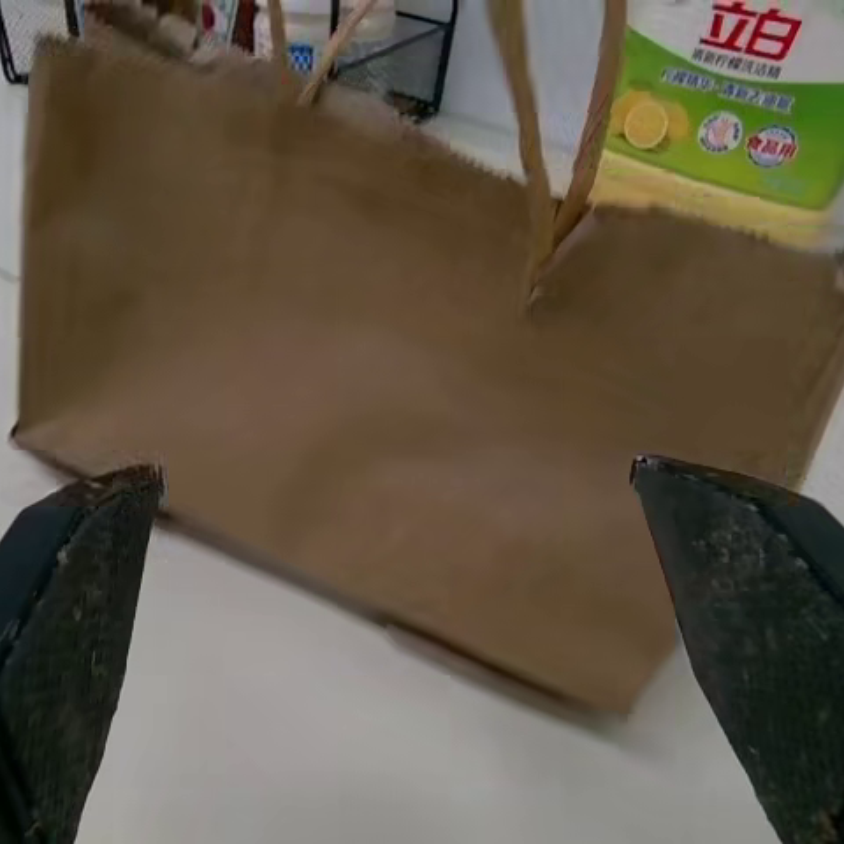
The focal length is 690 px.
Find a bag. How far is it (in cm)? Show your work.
Location: (273, 285)
Edges: (30, 112), (814, 444)
Span in pixels = sqrt((814 - 30)**2 + (444 - 112)**2) = 851 px
Actual span ~ 21.4 cm
Depth = focal length * actual span / span in pixels = 690 * 21.4 / 851 = 17.4 cm
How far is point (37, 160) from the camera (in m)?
0.197
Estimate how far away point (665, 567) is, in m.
0.095
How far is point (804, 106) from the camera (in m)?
0.363
